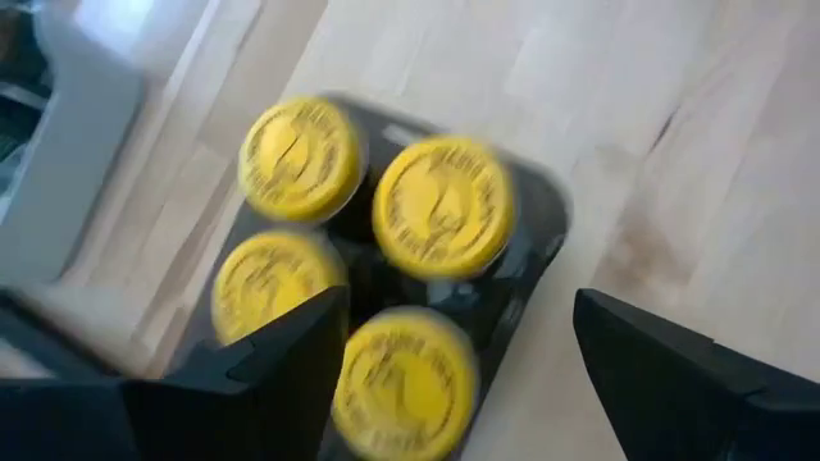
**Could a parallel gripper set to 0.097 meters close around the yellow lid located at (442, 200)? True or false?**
True.

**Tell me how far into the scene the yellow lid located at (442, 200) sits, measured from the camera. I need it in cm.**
14.3 centimeters.

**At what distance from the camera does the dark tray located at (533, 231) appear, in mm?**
184 millimeters.

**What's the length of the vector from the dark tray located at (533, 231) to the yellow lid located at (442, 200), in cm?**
6.0 centimeters.

